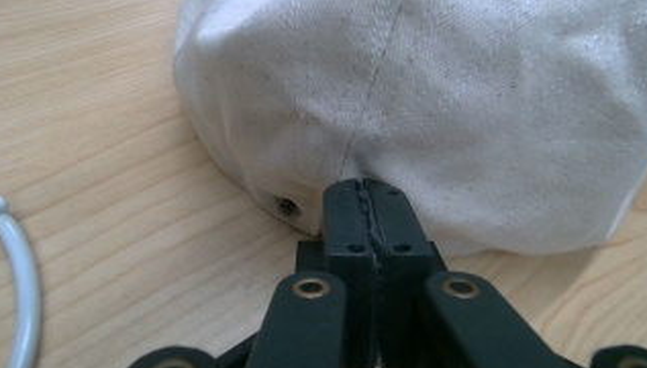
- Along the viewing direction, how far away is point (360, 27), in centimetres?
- 8.7 cm
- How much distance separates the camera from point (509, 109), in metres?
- 0.110 m
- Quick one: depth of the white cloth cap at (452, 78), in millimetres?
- 107 mm
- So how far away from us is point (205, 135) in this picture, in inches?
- 5.8 in
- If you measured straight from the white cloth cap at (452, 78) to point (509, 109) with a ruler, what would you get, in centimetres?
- 1.7 cm
